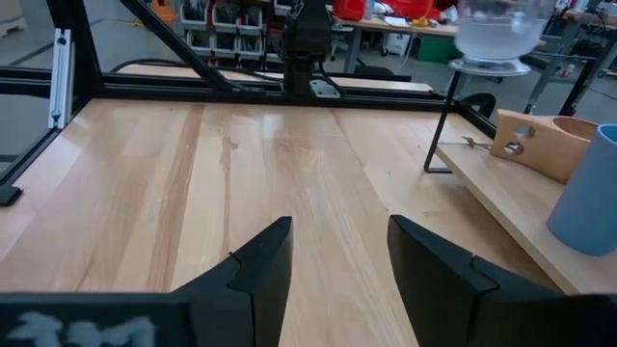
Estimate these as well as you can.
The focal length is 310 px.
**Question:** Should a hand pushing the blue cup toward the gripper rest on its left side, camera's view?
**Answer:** no

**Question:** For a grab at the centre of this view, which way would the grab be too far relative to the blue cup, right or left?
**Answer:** left

